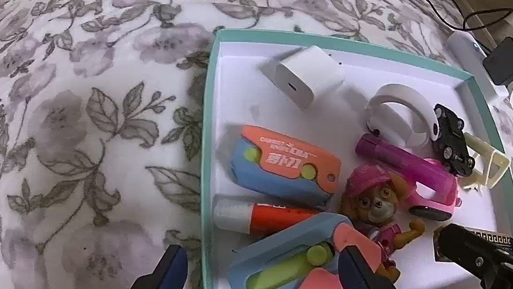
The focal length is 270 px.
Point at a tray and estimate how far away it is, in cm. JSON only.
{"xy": [241, 93], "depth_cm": 21.0}
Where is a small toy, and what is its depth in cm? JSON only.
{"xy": [273, 164], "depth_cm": 17.0}
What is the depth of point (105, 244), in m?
0.161
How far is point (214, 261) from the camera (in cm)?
16.4
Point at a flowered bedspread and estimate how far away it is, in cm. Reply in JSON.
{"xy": [56, 101], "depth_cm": 19.0}
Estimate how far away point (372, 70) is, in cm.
24.0
